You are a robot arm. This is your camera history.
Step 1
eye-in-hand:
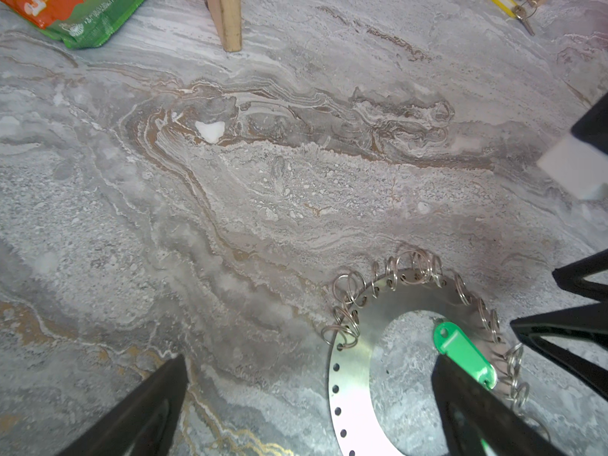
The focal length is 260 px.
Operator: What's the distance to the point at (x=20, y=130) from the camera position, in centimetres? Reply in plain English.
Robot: The camera is 16.9 cm from the point at (x=20, y=130).
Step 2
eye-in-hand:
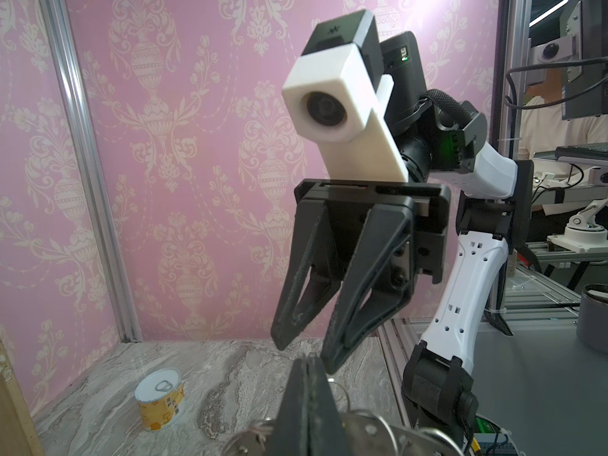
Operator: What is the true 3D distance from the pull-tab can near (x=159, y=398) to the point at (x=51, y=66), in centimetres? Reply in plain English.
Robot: Roughly 72.7 cm.
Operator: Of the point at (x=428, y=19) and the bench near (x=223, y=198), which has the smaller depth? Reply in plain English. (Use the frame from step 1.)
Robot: The bench near (x=223, y=198) is closer.
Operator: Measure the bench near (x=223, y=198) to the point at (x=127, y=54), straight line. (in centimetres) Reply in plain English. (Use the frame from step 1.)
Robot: Around 13.1 cm.
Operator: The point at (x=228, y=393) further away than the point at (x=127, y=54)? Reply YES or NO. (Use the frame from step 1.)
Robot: NO.
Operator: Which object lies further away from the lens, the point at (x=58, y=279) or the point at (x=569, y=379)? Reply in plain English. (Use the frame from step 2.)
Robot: The point at (x=58, y=279).
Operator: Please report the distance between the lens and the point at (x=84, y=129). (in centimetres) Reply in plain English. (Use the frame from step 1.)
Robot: Depth: 17.7 cm.
